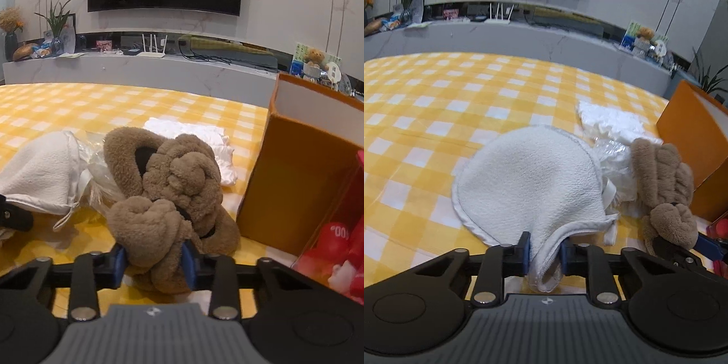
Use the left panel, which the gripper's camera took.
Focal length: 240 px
Operator: Let me know the depth of the orange open box at (298, 175). Give it in centimetres. Tell me briefly.
Robot: About 15.6 cm.
Operator: Who's farther from the camera here, the surface at (195, 21) or the surface at (8, 207)? Answer in a sentence.
Robot: The surface at (195, 21) sits farther back.
Operator: Tell me which of the surface at (100, 244) and the surface at (164, 252) sits nearer to the lens. Tell me briefly.
Robot: Looks like the surface at (164, 252).
